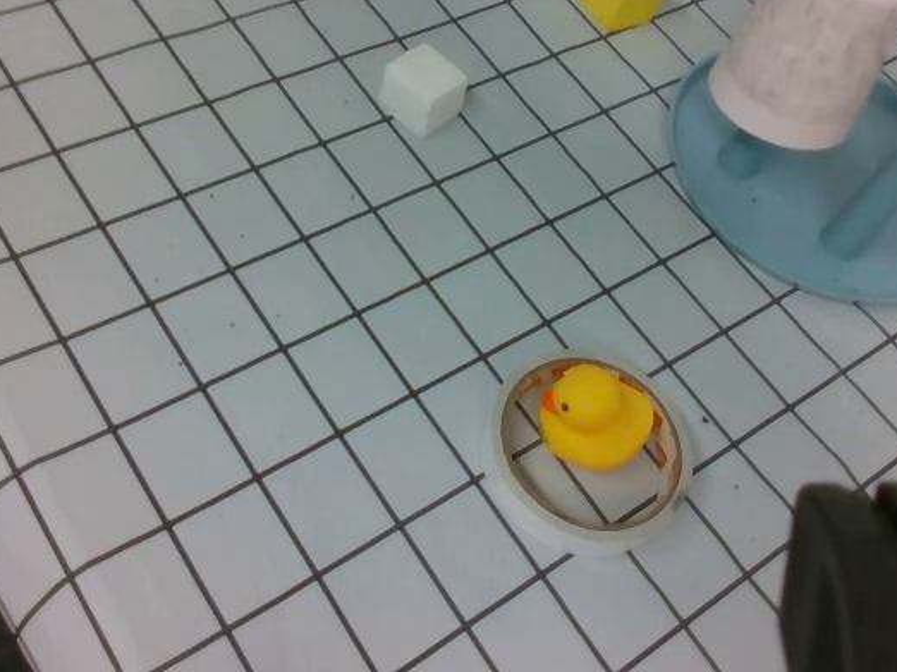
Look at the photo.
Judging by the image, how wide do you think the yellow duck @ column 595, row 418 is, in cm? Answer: That'd be about 5cm.
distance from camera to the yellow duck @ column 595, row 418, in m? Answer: It's 0.44m away.
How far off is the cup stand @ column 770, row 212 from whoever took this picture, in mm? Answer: 575mm.
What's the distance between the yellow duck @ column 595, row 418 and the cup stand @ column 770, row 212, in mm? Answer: Somewhere around 200mm.
